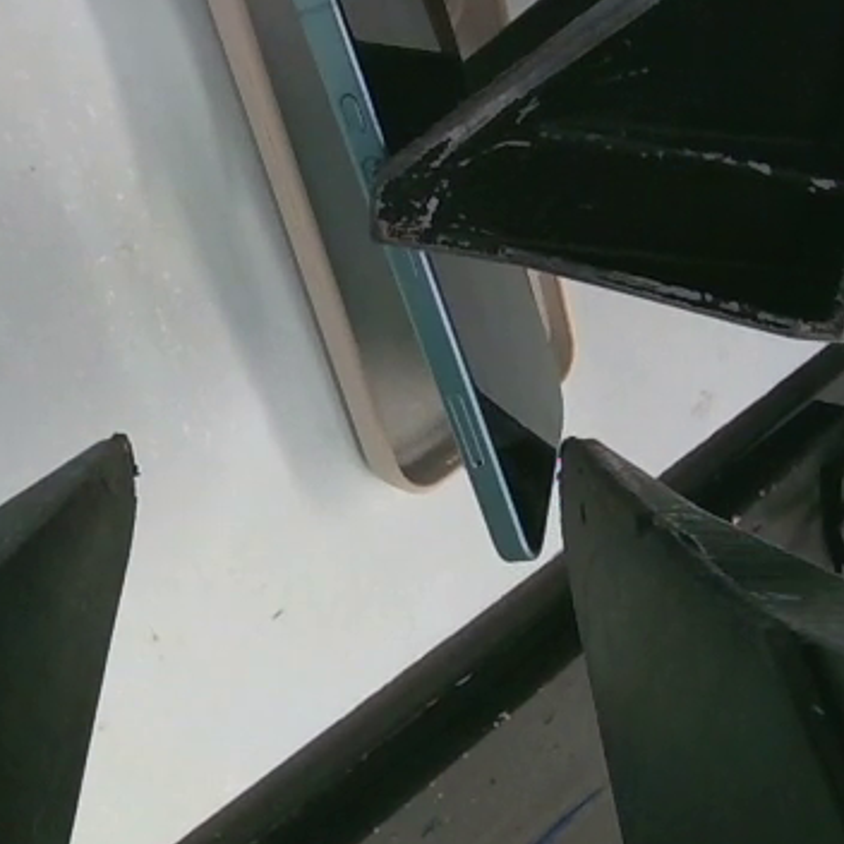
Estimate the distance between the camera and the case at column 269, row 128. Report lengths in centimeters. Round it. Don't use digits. Twenty-one centimetres.
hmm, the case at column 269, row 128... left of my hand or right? Left.
